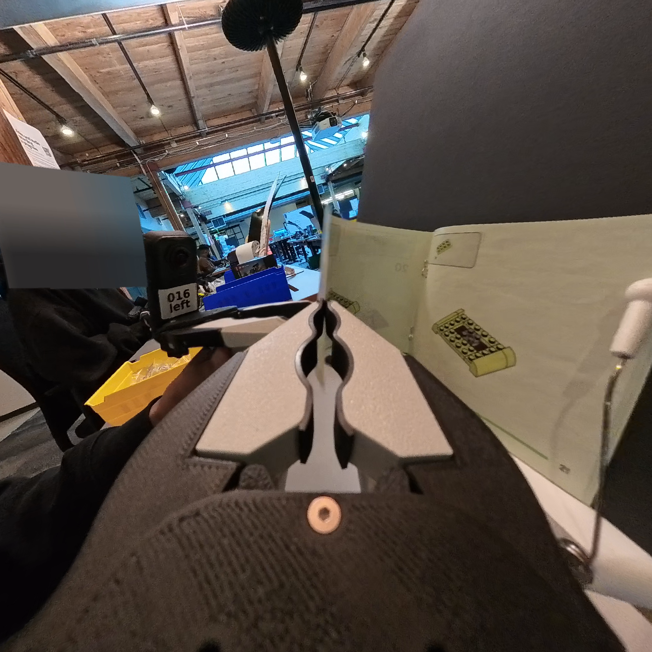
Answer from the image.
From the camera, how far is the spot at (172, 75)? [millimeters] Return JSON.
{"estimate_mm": 3930}

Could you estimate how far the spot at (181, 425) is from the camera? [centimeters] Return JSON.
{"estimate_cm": 7.0}

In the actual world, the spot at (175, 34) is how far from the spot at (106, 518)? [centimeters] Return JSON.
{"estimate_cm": 460.9}

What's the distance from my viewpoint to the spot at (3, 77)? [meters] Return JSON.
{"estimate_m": 3.052}

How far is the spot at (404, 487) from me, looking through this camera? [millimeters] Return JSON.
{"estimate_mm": 58}

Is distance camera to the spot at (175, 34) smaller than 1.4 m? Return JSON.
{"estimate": false}

